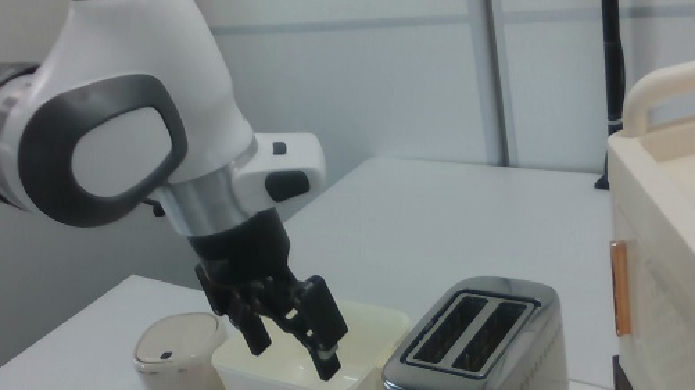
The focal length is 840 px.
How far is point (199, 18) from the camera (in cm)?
57.4
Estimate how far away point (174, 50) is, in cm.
55.7
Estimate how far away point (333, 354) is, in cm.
71.5
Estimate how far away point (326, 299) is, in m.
0.67
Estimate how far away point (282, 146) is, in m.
0.64
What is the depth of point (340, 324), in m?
0.69
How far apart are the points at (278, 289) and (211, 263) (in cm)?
5.7
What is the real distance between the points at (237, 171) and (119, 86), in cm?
10.8
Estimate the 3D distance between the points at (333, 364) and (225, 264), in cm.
13.1
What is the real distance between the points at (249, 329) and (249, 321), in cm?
0.8
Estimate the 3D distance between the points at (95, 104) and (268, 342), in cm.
32.3
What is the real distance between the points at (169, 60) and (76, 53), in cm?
5.9
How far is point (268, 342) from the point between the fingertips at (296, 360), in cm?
4.4
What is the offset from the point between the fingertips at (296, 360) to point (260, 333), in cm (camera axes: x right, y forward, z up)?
-3.5, 2.0, 2.4
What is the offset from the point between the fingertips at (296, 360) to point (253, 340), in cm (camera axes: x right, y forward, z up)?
-4.1, 1.6, 1.7
